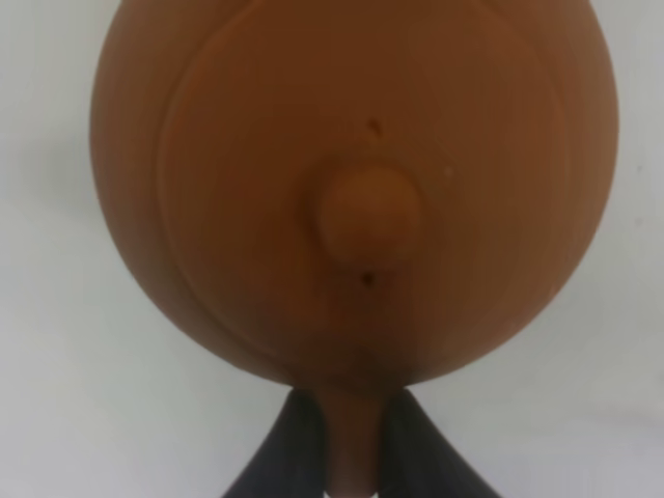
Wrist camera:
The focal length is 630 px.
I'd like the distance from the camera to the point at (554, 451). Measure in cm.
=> 22.5 centimetres
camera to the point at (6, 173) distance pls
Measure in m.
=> 0.210 metres
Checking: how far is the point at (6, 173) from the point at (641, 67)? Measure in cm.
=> 19.3 centimetres
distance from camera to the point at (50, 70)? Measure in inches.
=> 7.3 inches
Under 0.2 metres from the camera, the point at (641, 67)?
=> yes
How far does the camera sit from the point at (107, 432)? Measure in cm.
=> 25.9 centimetres
